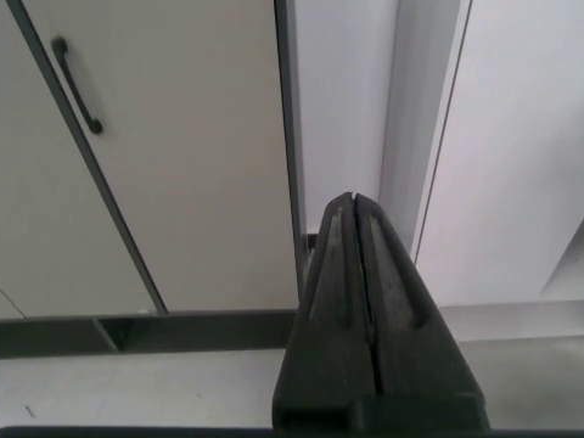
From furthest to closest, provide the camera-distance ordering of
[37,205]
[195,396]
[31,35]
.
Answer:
[195,396], [37,205], [31,35]

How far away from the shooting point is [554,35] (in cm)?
32.2

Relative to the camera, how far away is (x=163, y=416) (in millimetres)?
616

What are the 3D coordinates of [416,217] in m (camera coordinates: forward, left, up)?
(0.469, -0.150, 0.002)

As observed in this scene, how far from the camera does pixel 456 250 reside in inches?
19.68

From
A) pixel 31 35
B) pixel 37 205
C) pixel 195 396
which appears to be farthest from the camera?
pixel 195 396

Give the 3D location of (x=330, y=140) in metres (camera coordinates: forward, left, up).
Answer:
(0.654, -0.064, 0.129)

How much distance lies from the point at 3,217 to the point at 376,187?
0.544 meters

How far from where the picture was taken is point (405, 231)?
0.532 m

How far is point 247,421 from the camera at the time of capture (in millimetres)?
604

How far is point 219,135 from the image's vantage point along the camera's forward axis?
40.2 cm

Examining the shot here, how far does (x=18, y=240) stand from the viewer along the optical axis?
0.501m

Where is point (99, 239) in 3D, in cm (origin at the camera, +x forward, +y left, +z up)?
(49.9, 23.2, -2.4)

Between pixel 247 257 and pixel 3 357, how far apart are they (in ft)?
1.599

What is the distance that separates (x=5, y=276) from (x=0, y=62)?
0.308m

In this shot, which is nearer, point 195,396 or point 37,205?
point 37,205

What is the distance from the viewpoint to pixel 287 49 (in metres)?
0.345

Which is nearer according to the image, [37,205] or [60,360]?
[37,205]

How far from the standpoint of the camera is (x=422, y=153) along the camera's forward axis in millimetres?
429

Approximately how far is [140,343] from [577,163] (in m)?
0.681

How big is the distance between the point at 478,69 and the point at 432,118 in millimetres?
62

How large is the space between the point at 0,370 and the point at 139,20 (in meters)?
0.645
